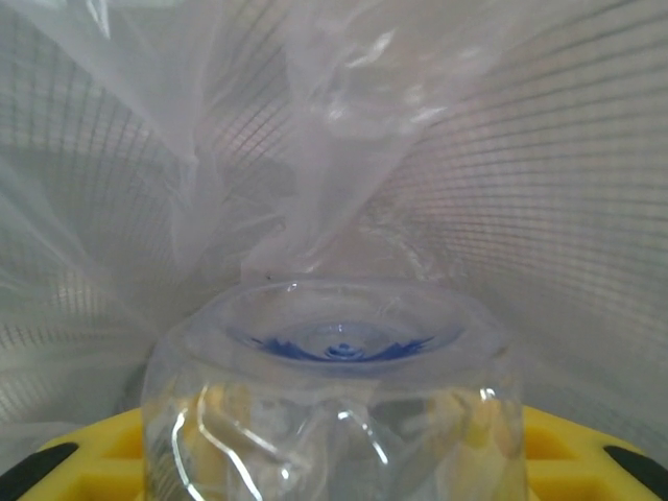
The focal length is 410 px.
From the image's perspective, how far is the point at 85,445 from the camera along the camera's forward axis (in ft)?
0.208

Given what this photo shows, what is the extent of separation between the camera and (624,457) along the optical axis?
6.0 cm

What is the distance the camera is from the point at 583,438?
0.213 ft

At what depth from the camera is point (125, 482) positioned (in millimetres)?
57

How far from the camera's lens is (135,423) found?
0.071 metres

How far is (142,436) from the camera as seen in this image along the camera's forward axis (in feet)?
0.229

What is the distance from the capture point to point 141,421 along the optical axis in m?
0.071

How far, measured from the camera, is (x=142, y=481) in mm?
56

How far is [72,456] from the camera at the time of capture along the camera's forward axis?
0.198 feet
